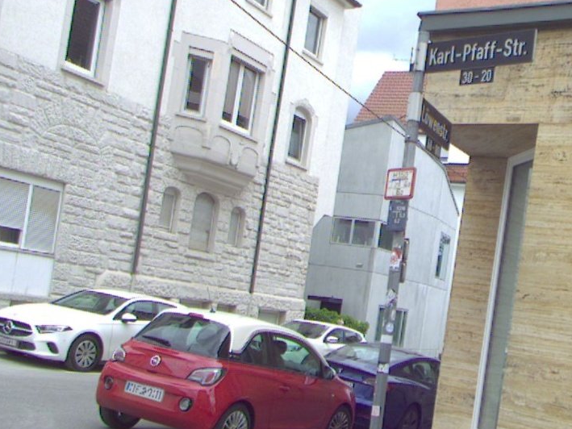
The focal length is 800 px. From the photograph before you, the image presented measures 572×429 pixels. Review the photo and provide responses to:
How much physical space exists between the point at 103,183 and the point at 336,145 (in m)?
10.4

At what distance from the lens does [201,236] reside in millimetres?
22125

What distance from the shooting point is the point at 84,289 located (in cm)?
1884

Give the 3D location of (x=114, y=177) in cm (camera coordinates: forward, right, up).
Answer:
(1936, -386, 79)

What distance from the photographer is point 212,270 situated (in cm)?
2226

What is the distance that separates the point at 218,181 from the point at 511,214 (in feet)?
48.9

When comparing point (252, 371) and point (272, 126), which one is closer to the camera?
point (252, 371)

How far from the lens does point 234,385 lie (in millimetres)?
8303

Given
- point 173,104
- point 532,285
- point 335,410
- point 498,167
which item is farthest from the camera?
point 173,104

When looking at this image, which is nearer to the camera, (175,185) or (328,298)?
(175,185)

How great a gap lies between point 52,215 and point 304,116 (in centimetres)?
980

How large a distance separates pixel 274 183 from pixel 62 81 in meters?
7.79

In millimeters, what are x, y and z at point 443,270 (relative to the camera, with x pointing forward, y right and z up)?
(45872, 9240, -3131)

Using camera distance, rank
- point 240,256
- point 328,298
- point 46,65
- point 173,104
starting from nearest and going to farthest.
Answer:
point 46,65
point 173,104
point 240,256
point 328,298

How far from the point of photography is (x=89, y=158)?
18750 millimetres

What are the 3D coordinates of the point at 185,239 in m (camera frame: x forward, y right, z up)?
(21.30, -2.55, -0.66)

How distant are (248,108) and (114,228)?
527 cm

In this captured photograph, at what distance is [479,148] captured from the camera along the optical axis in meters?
7.48

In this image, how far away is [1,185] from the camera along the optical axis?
17.2 metres

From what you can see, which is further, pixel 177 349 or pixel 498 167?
pixel 177 349

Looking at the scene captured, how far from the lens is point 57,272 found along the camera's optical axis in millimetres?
18228

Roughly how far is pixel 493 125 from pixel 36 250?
1340 cm

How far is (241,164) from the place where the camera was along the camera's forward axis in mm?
21924
